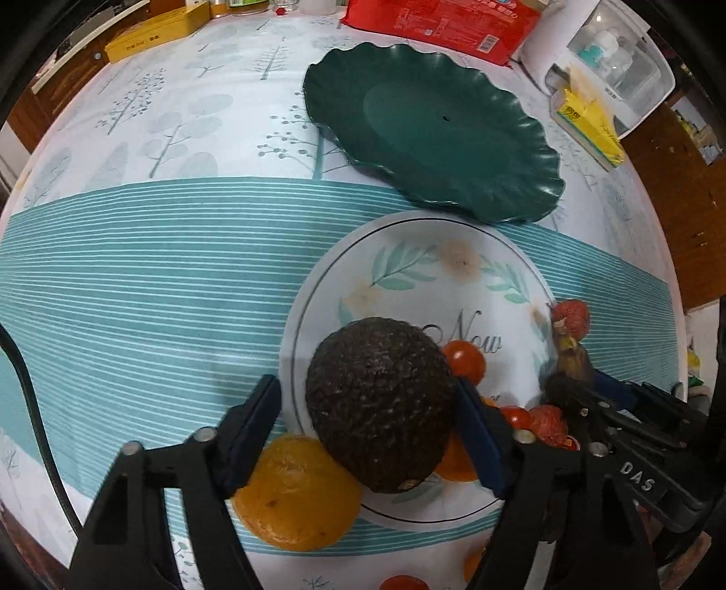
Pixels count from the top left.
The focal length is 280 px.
What distance is pixel x=498, y=178 from the camera at in cm? -> 19.2 centimeters.
At what distance from the camera does pixel x=443, y=295 appear in cm? -> 16.1 centimeters.
Could you check which is nearer to the camera, pixel x=212, y=345 or pixel x=378, y=92? -> Pixel x=212, y=345.
Estimate depth: pixel x=340, y=461. (in cm) -> 9.2 centimeters.
